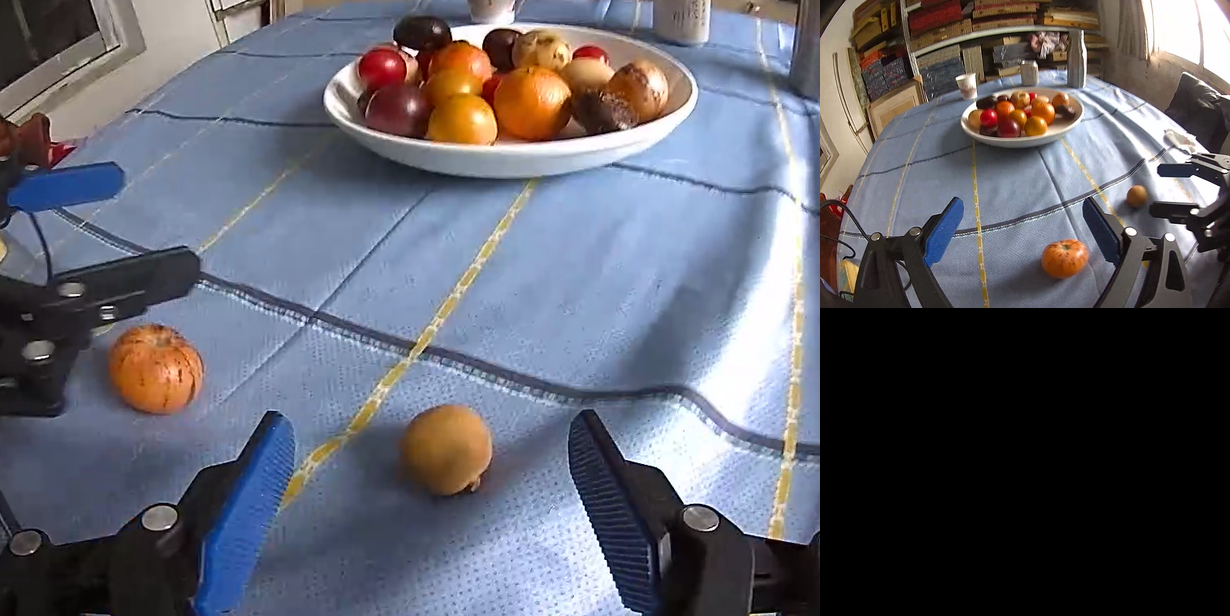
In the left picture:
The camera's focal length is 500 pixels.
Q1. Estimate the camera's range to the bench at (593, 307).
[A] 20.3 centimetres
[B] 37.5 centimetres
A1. [A]

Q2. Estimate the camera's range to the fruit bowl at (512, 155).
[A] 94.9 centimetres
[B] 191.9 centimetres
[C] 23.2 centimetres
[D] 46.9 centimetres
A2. [C]

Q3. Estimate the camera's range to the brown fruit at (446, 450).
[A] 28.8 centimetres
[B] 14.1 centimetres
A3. [B]

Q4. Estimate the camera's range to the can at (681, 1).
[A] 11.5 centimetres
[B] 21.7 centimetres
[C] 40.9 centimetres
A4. [C]

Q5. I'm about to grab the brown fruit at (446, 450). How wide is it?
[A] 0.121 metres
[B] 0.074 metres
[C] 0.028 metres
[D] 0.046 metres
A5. [C]

